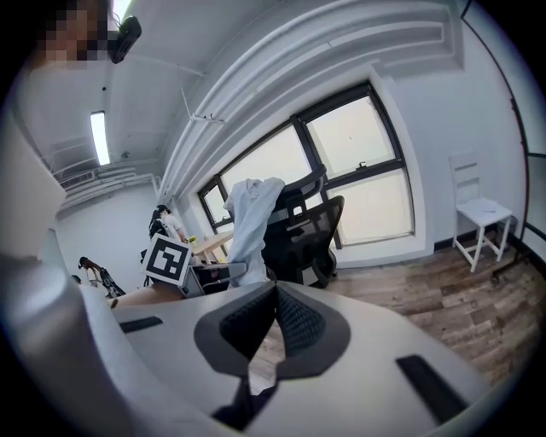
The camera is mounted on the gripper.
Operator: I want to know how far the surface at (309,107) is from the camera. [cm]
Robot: Around 109.6 cm.
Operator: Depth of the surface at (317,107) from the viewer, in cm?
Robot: Roughly 104.4 cm from the viewpoint.
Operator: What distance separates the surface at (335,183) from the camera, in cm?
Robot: I'd say 128.9 cm.
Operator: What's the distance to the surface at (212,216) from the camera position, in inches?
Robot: Approximately 106.5 in.
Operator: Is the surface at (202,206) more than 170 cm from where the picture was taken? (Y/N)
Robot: Y
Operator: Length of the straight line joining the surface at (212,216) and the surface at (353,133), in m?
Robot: About 2.868 m, straight-line.
